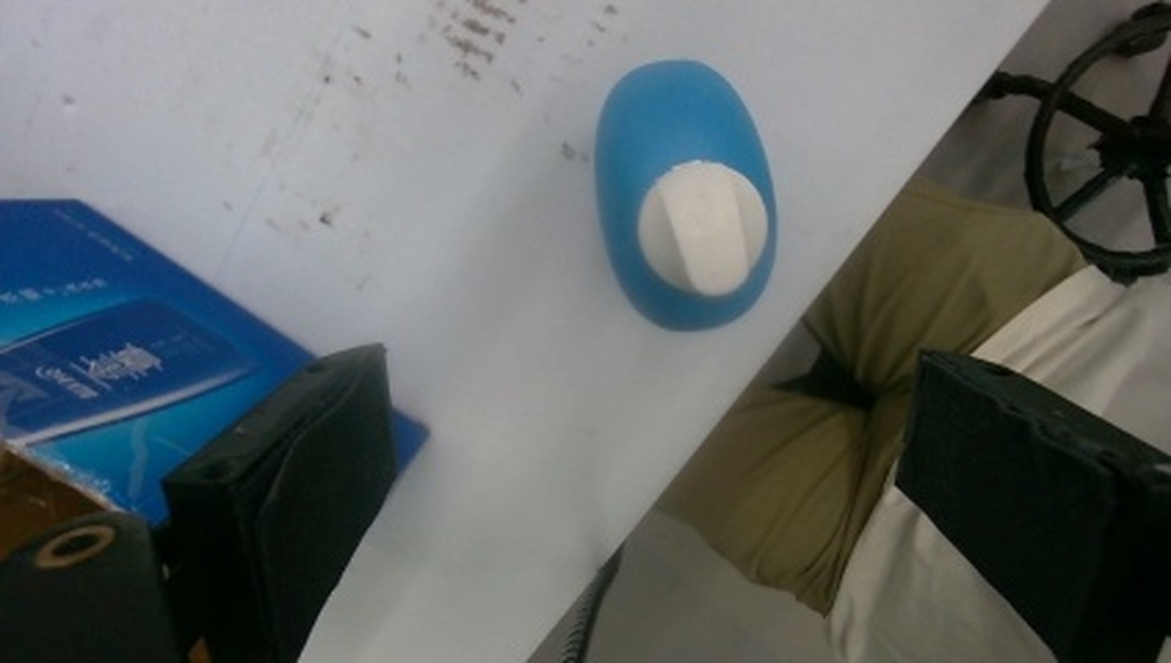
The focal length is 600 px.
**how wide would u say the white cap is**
0.03 m

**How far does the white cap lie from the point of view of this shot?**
0.14 m

